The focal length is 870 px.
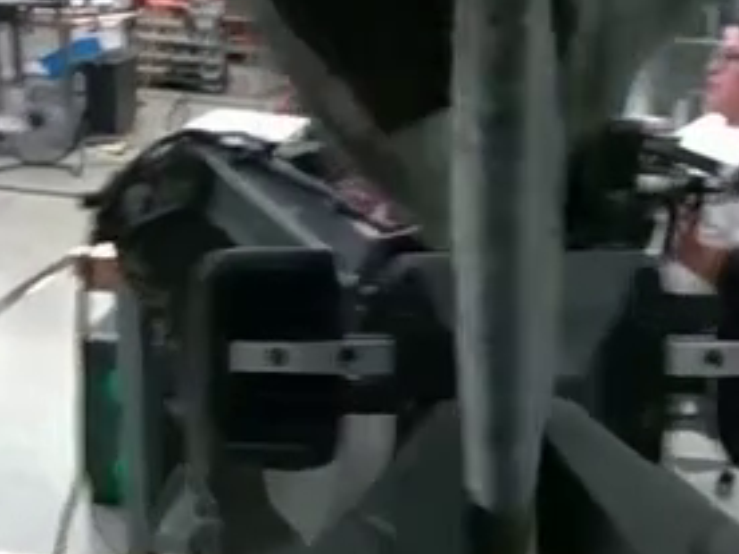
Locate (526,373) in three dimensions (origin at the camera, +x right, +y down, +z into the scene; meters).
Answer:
(0.015, 0.009, 0.082)

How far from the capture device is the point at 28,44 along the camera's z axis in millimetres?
5310

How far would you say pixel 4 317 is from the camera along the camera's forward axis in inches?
131.35

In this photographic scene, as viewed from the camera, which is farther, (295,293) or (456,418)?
(295,293)

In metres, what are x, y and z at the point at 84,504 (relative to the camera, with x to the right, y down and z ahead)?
(-0.708, 0.570, 2.188)

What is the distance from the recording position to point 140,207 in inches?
20.97

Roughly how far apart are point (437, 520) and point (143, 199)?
0.48 m

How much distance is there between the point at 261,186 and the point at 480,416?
403 millimetres

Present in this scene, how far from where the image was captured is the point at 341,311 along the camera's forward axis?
260 millimetres

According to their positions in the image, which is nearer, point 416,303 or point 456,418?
point 456,418

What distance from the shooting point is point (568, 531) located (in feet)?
0.28

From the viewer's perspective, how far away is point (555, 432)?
0.307 ft

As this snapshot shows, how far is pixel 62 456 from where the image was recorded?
2.48m

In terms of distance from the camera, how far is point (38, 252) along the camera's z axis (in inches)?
158.34

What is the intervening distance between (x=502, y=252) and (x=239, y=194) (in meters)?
0.41

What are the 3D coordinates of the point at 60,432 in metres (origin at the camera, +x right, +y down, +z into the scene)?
(-0.910, 0.462, 2.607)

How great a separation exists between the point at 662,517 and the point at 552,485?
0.059 feet

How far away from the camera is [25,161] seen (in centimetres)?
521.2

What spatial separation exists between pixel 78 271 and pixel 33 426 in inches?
47.01

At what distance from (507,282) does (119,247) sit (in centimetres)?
50.6
